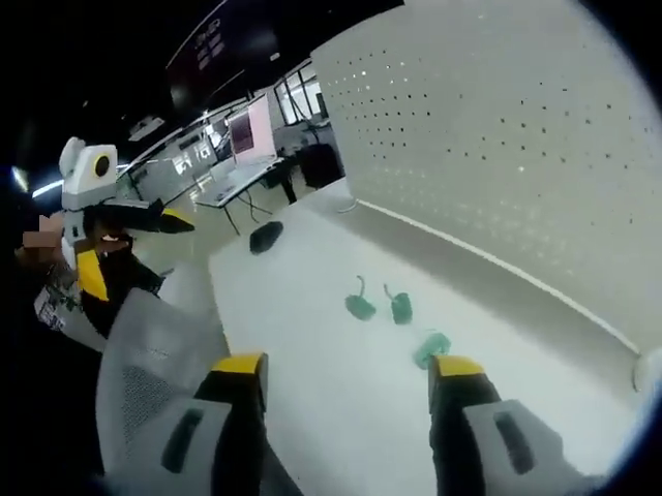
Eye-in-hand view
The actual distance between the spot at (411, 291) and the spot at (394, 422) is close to 169 millimetres.
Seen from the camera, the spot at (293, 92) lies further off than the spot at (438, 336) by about 4503 millimetres.
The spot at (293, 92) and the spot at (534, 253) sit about 6562 millimetres from each other.
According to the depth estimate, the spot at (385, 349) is 229 millimetres from the camera.
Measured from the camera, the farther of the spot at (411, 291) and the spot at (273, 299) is the spot at (273, 299).
